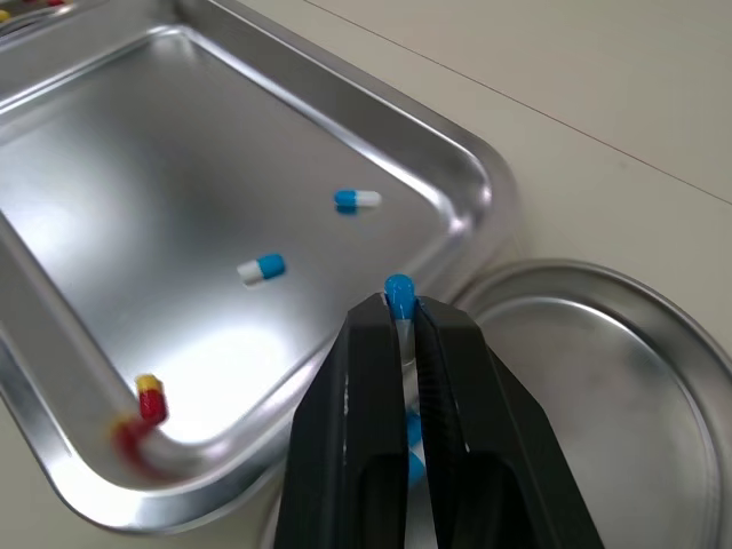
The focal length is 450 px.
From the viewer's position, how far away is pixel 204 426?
166mm

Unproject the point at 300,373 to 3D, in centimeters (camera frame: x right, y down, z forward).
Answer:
(-2.7, 3.7, 17.7)

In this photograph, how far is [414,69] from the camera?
0.28 meters

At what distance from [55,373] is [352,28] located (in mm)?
275

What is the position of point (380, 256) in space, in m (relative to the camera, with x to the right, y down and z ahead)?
(0.006, -0.010, 0.210)

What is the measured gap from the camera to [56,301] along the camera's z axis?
7.83 inches

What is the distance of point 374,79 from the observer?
0.23 meters

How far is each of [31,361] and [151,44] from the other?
9.50 inches

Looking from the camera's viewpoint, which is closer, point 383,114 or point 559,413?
point 559,413

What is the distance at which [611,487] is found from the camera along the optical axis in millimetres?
158

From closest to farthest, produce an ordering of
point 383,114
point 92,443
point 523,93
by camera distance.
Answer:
point 92,443
point 383,114
point 523,93

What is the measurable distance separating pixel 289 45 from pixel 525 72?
14.7 centimetres

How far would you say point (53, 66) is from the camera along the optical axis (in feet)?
0.92

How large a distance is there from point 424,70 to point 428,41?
34 millimetres

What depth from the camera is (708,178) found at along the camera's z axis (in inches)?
9.04

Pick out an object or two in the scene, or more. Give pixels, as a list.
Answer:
- tray (172, 172)

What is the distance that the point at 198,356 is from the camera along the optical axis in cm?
18.2

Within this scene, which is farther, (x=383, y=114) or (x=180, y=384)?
(x=383, y=114)
